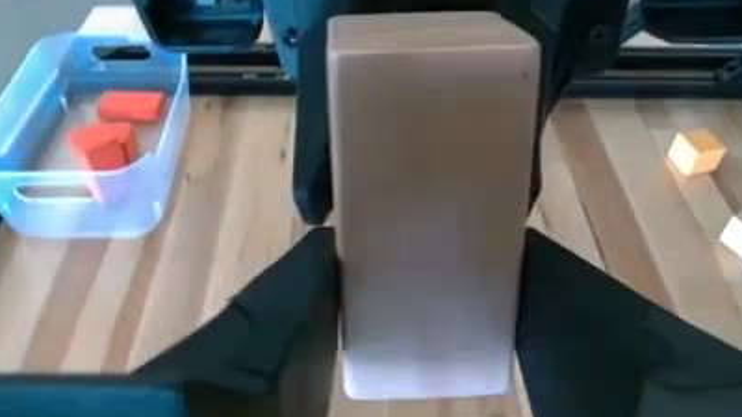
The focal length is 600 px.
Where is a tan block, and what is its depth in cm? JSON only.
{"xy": [433, 206], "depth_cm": 8.8}
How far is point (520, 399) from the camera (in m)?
0.398
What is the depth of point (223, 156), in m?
0.568
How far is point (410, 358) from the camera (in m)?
0.099
